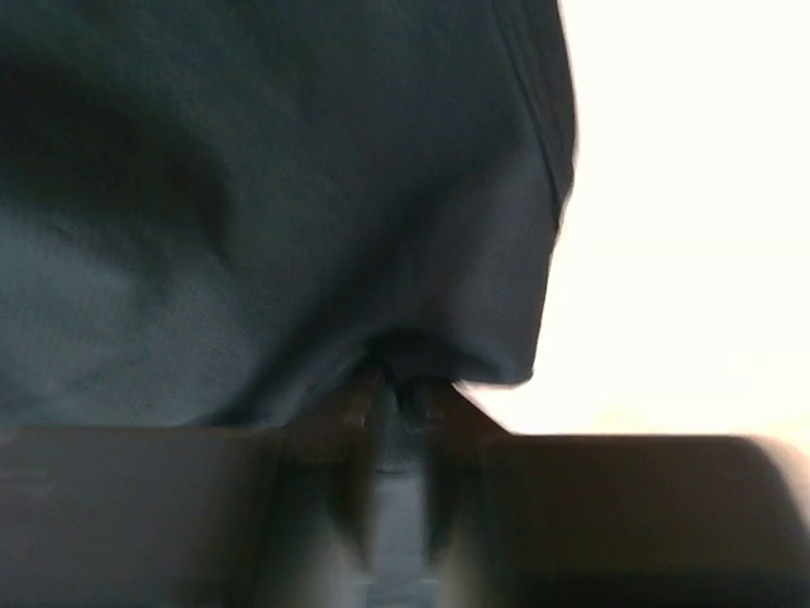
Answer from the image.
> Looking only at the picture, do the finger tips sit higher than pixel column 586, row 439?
Yes.
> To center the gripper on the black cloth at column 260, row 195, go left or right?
Pretty sure it's left.
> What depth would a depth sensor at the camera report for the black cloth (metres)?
I'd say 0.120 meters.
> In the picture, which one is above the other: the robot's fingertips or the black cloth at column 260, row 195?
In the picture, the black cloth at column 260, row 195 is above the robot's fingertips.
